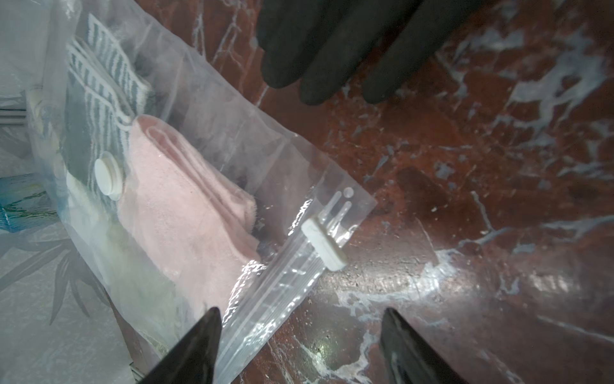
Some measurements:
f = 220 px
The separation between the fingertips and the black glove seen at column 332, row 50 measures 5 inches.
The depth at the white slider seen at column 323, row 244 is 5 inches.
